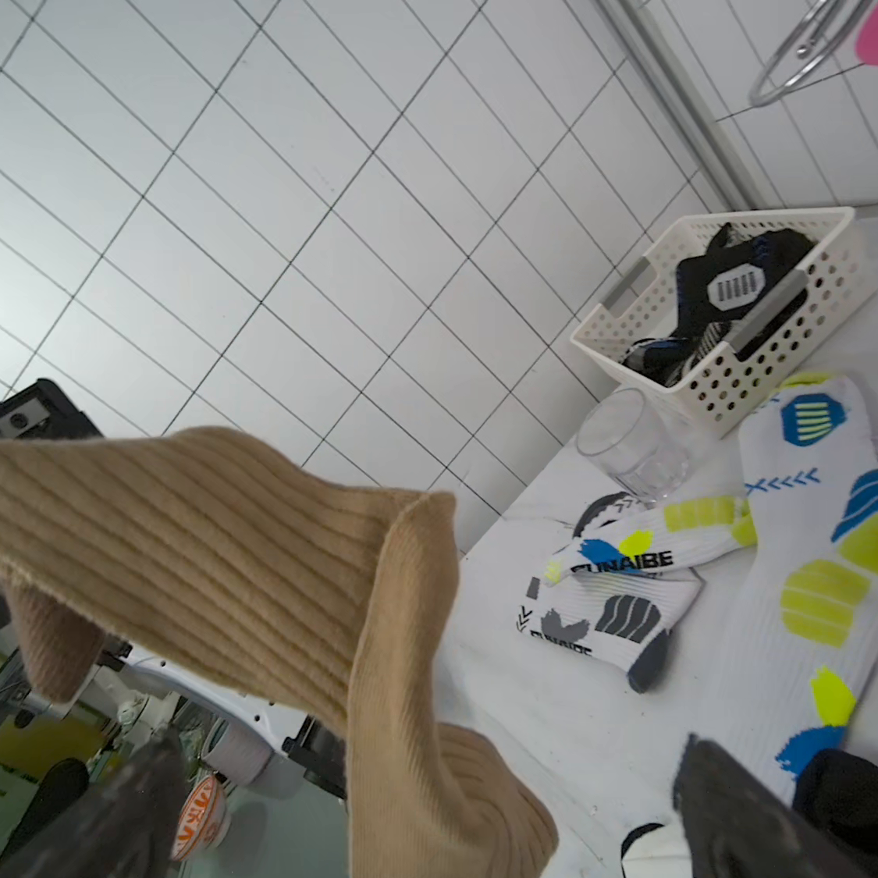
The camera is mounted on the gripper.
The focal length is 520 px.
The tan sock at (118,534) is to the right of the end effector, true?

no

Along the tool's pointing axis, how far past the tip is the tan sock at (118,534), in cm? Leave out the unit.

4.6

